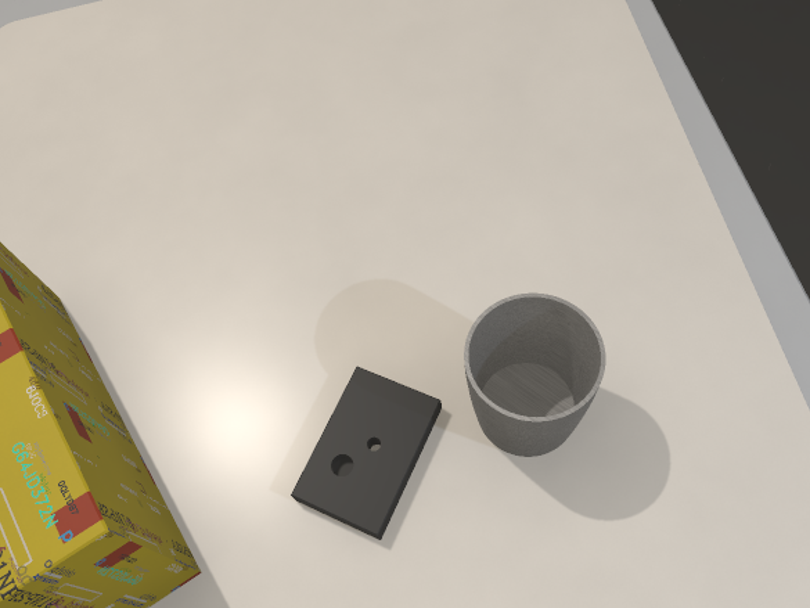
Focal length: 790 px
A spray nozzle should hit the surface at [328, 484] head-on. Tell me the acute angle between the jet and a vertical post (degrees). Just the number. 0
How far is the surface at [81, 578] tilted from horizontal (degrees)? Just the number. 90
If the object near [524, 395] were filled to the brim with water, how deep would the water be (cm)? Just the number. 6
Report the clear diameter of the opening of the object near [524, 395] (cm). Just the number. 5
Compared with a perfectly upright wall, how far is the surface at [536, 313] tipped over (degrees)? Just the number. 2
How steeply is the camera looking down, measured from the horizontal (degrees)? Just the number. 63
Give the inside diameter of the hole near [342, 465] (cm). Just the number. 1
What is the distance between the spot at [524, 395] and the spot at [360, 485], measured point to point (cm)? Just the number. 8
